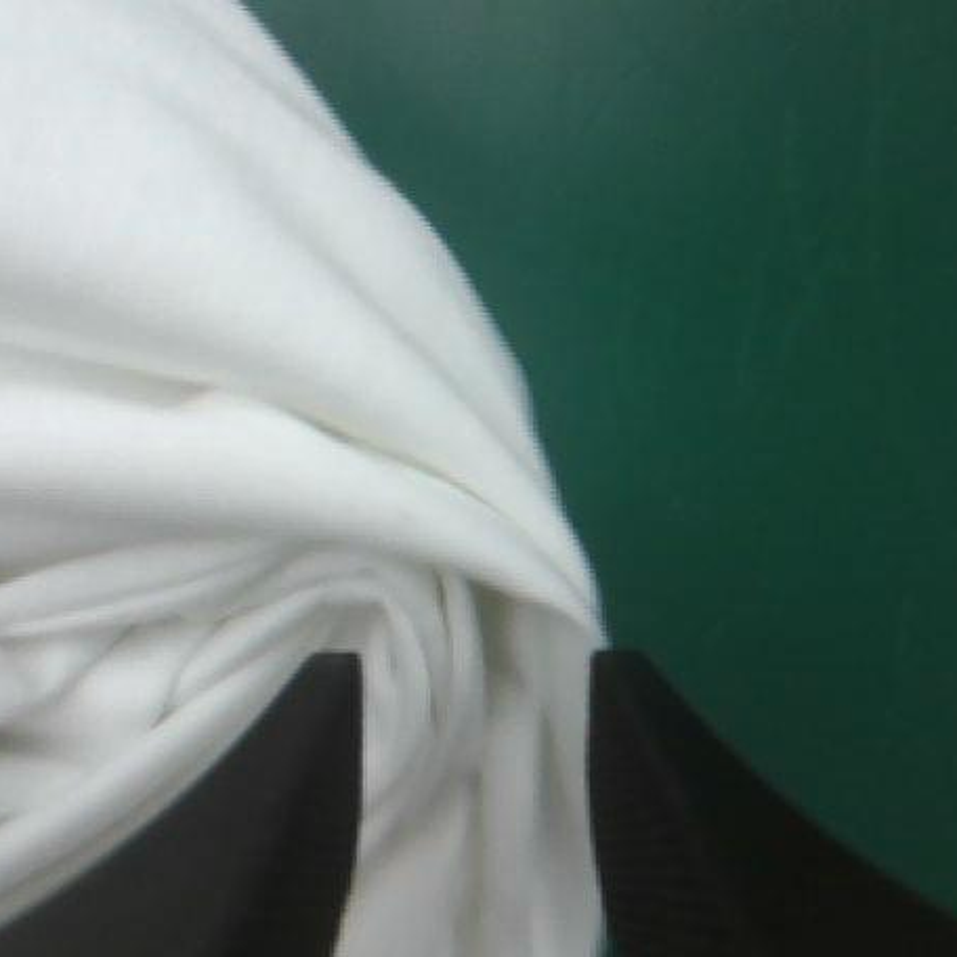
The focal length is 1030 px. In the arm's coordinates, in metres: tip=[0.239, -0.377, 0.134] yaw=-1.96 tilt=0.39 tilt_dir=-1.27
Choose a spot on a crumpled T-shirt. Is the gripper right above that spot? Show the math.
Crumpled T-shirt: at (129, 378)
Going straight down, the gripper lands at: (436, 665)
Error right in the image ~ -0.037 m
Error up in the image ~ 0.040 m
Image right, in the arm's axes = (cos(yaw), sin(yaw)) = (cos(-1.96), sin(-1.96)) = (-0.379, -0.925)
Image up, in the arm's axes = (-sin(yaw), cos(yaw)) = (0.925, -0.379)
Move = error right * image right + error up * image up = -0.037 * (-0.379, -0.925) + 0.040 * (0.925, -0.379) = (0.051, 0.019) m
New position = tip + move = (0.239, -0.377) + (0.051, 0.019) = (0.290, -0.358) m
Length of the move = sqrt(0.051**2 + 0.019**2) = 0.054 m
Lined up (within 0.02 m)? 0.054 >= 0.02, so no
